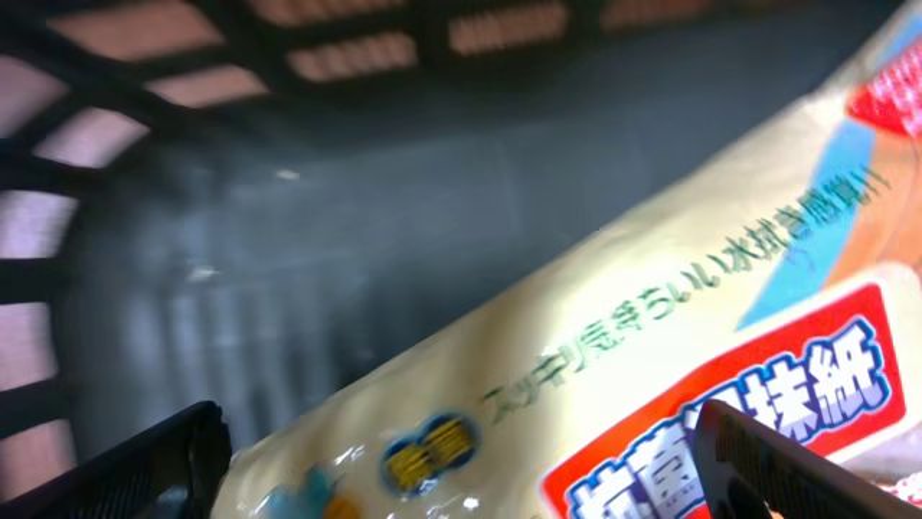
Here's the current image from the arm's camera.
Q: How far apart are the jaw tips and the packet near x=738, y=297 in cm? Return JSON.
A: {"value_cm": 6.6}
